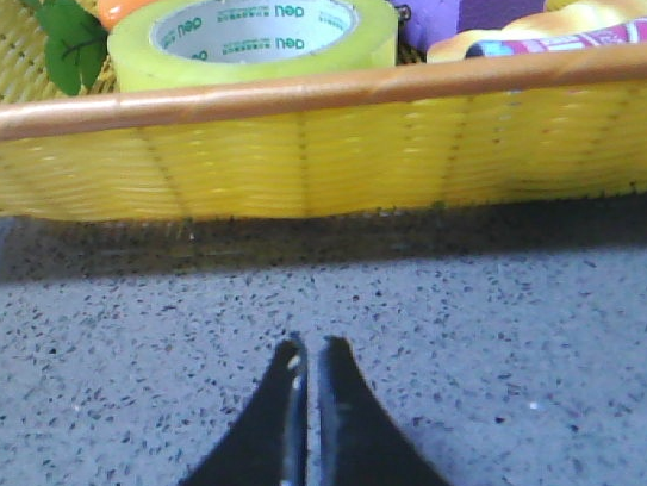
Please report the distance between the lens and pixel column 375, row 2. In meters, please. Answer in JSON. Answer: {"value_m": 0.239}
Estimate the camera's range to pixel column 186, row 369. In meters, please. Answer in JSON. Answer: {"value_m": 0.172}
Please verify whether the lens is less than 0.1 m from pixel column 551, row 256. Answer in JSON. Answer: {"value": false}
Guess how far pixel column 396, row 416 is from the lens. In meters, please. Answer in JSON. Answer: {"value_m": 0.158}
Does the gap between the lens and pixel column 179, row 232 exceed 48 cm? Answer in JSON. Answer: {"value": false}
